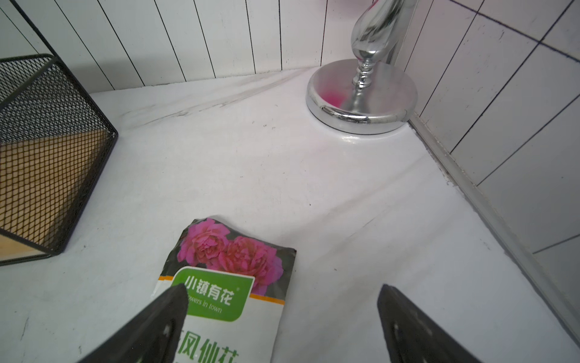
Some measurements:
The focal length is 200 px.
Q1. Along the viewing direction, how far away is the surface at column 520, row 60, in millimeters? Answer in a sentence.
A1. The surface at column 520, row 60 is at a depth of 200 mm.

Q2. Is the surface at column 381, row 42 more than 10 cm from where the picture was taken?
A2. yes

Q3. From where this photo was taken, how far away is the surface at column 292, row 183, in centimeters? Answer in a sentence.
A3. Seen from the camera, the surface at column 292, row 183 lies at a depth of 22.1 cm.

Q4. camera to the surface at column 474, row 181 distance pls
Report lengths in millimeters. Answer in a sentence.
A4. Looking through the camera, the surface at column 474, row 181 is about 259 mm away.

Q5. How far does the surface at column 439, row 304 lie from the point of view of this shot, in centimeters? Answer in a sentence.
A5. From the viewpoint of this photo, the surface at column 439, row 304 is 15.1 cm away.

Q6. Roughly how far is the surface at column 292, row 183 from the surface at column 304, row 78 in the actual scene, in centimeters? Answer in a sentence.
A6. The surface at column 292, row 183 and the surface at column 304, row 78 are 22.2 cm apart.

